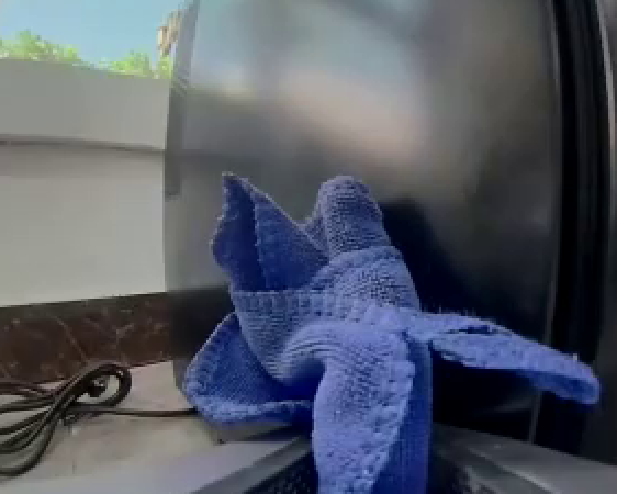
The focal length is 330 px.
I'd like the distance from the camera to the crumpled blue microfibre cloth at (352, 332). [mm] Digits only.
81
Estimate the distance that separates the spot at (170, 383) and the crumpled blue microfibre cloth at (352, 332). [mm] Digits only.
398
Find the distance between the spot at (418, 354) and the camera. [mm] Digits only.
75
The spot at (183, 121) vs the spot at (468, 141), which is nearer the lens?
spot at (468, 141)
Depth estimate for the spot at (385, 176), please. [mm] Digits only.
114
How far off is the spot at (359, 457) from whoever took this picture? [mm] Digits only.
68
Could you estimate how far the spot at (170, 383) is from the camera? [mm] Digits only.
399
